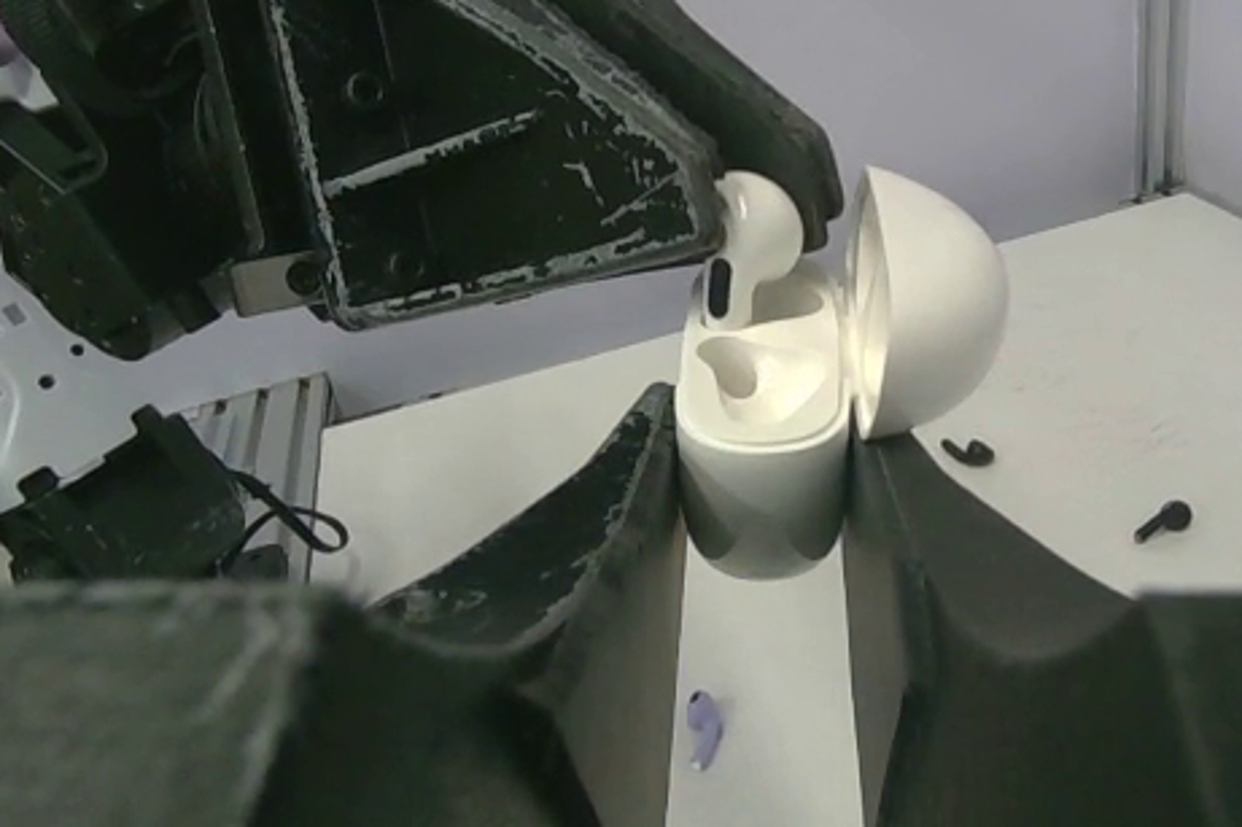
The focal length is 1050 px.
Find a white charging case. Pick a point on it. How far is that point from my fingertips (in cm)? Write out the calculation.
Where the fingertips would meet: at (767, 409), depth ≈ 14.9 cm
White charging case: at (890, 346), depth ≈ 11.7 cm
Forward = object depth - fingertip depth = 11.7 - 14.9 = -3.2 cm
Right of the fingertips ≈ 1.4 cm
Down from the fingertips ≈ -1.1 cm
Distance = √(forward² + right² + down²) = √((-3.2)² + 1.4² + (-1.1)²) = 3.7 cm
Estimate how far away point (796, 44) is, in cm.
80.1
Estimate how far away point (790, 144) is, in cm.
13.9
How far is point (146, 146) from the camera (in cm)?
27.1
